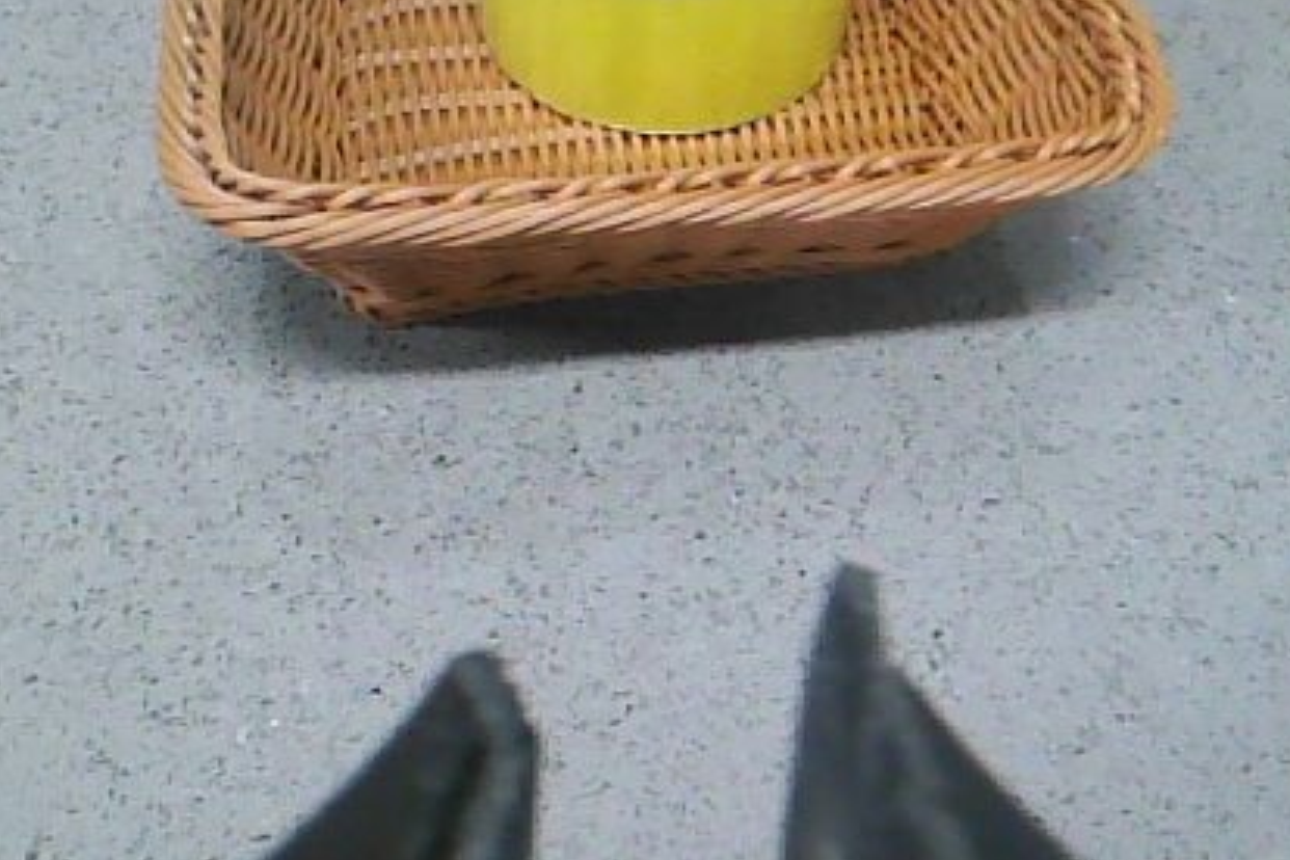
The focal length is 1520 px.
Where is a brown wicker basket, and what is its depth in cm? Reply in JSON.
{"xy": [344, 126], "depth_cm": 43.8}
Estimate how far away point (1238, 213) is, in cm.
44.2
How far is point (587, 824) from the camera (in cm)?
32.2
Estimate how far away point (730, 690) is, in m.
0.342
